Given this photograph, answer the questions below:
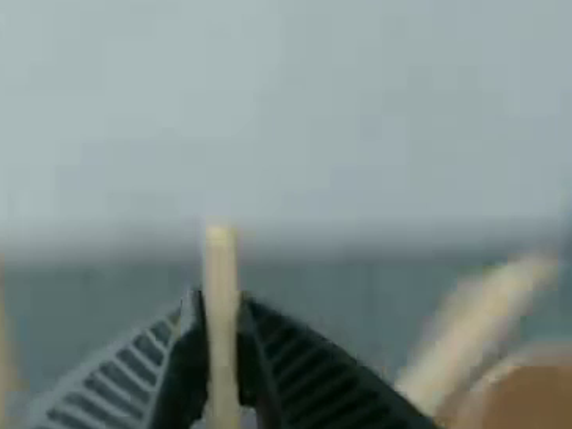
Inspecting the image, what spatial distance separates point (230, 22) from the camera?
399 mm

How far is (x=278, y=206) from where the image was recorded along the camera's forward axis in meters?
0.473

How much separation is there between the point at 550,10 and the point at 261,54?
0.577ft

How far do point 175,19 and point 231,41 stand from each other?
35 mm

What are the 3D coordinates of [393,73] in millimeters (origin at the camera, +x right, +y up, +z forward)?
(66, 87, 439)

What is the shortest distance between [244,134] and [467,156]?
0.156m

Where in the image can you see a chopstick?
[220, 261]

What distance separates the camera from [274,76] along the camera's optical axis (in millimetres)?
425

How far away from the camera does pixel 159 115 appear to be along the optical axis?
422mm

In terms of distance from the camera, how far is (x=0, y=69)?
38.6 centimetres

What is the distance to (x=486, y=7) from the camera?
421mm

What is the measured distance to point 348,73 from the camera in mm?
433

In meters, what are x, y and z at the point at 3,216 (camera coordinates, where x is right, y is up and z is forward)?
(-0.172, -0.001, 0.432)

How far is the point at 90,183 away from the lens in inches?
17.09

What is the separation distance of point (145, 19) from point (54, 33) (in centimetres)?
5.0
